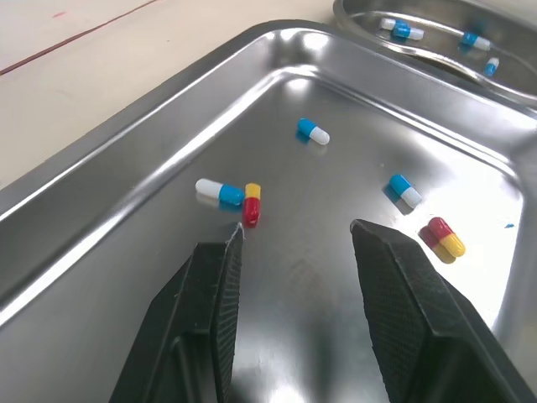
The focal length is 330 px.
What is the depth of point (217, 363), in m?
0.062
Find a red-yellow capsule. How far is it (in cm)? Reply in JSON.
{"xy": [250, 204], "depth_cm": 14.7}
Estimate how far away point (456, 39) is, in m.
0.266
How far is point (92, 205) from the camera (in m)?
0.134
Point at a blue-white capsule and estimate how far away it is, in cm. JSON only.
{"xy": [220, 191], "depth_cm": 15.0}
